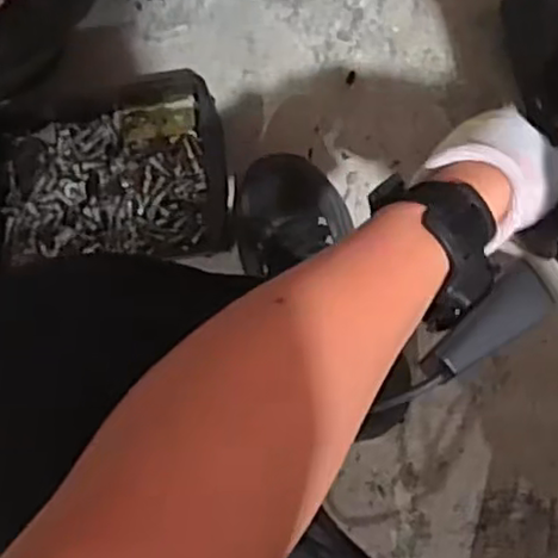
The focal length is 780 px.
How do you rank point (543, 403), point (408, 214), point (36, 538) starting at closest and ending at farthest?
point (36, 538)
point (408, 214)
point (543, 403)

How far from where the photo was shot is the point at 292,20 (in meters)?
0.826

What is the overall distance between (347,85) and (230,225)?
19.2 centimetres

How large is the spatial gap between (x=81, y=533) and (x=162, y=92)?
2.043ft

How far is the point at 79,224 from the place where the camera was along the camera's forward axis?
822 mm

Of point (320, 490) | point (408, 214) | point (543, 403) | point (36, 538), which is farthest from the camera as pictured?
point (543, 403)

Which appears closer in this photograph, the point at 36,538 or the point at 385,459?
the point at 36,538

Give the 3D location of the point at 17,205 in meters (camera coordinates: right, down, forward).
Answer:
(-0.261, -0.079, 0.843)

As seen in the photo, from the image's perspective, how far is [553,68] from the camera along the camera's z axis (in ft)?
2.442

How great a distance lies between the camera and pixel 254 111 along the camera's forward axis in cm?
82.2

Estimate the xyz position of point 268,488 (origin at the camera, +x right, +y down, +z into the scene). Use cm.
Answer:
(-0.2, 7.1, 28.6)

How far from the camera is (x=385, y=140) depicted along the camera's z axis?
797 mm

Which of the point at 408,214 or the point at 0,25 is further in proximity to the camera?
the point at 0,25

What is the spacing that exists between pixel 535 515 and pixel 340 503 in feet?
0.614

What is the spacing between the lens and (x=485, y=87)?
779 millimetres

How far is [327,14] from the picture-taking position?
2.682 ft

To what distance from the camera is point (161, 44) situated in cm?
84.4

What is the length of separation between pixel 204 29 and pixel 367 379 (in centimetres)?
60.6

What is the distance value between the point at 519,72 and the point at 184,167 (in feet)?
1.170

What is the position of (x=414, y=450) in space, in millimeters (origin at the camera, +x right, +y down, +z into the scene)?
(134, 164, 780)

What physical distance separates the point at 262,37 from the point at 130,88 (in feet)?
0.489

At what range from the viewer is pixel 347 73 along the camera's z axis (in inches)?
31.81
